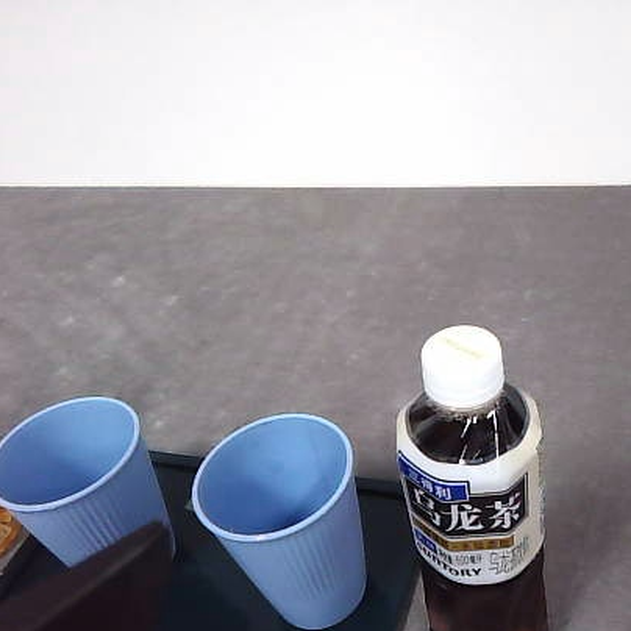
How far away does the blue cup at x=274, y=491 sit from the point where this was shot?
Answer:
The blue cup at x=274, y=491 lies at roughly 0.409 m from the camera.
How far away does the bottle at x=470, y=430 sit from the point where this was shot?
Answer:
The bottle at x=470, y=430 lies at roughly 0.270 m from the camera.
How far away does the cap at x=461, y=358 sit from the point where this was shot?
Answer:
The cap at x=461, y=358 lies at roughly 0.263 m from the camera.
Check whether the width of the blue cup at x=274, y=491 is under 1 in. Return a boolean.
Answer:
false
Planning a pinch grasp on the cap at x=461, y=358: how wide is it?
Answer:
In reality, the cap at x=461, y=358 is 0.030 m wide.
